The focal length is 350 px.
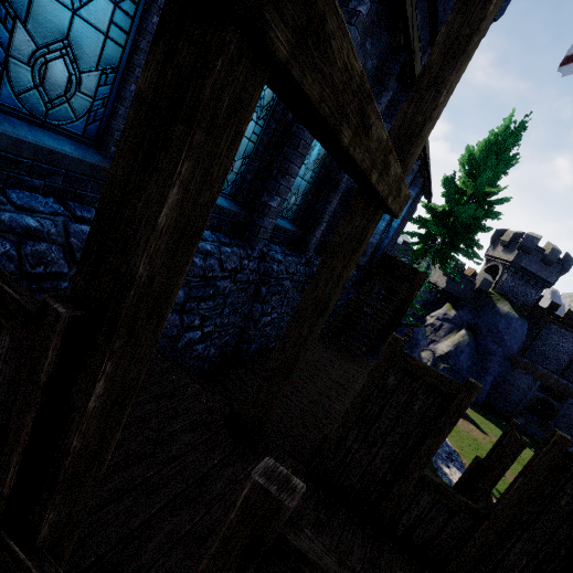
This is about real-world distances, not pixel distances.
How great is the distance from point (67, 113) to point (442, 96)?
3.96 m

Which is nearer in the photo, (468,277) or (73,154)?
(73,154)

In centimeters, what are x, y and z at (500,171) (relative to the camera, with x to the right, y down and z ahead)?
(1209, -643, 1967)

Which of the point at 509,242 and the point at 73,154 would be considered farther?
the point at 509,242

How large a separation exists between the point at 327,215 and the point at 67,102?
733cm

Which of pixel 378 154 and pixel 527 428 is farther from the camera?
pixel 527 428

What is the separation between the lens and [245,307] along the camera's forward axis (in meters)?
8.58

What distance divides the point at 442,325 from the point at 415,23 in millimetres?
29902

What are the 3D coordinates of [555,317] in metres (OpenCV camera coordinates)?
(31.34, 3.60, 39.15)

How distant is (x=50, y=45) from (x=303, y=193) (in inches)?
257

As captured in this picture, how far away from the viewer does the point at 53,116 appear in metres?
4.03

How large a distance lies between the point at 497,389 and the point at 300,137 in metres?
37.5

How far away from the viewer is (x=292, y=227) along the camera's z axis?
9660 mm

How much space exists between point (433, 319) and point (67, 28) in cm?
3867

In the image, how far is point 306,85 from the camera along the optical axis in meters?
1.51

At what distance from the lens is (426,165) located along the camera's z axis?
17.8 meters

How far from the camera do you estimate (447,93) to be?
11.8 feet

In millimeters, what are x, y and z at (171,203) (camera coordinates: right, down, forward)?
(-412, -297, 1330)

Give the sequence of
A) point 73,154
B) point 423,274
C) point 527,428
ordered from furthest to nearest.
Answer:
point 527,428, point 423,274, point 73,154

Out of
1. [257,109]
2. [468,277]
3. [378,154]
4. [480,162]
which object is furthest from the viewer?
[468,277]

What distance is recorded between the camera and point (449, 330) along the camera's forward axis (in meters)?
35.9

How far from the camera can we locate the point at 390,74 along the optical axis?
9.53m

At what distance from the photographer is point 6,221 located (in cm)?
367
